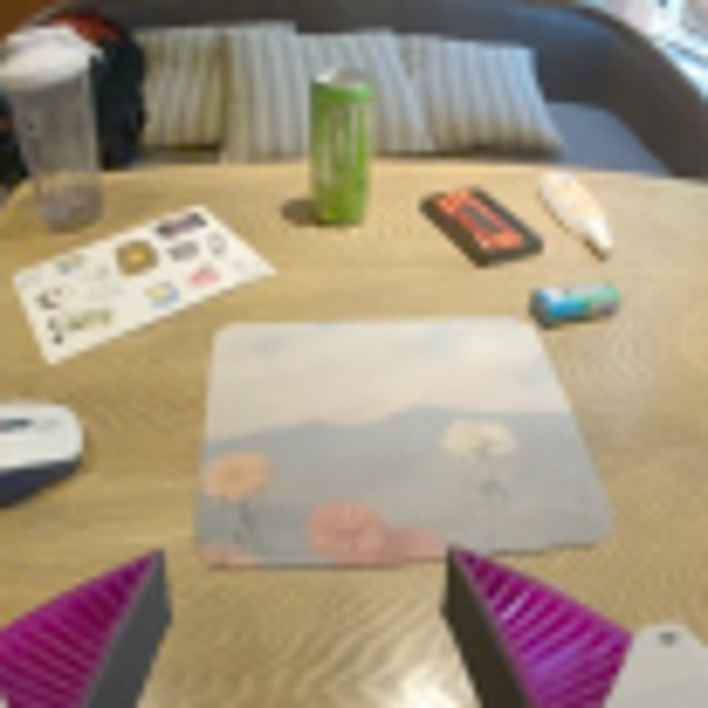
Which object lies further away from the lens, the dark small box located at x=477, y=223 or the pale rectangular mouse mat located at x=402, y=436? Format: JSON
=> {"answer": "dark small box"}
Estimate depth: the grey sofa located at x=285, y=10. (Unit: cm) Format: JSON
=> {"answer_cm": 141}
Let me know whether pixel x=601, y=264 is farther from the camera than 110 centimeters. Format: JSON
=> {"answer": false}
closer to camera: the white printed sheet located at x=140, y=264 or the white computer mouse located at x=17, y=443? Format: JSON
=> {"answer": "white computer mouse"}
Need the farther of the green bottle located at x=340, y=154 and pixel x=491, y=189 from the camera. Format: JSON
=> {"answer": "pixel x=491, y=189"}
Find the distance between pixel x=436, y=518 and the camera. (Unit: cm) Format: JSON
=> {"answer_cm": 36}
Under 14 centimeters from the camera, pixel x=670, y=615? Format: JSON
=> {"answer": false}
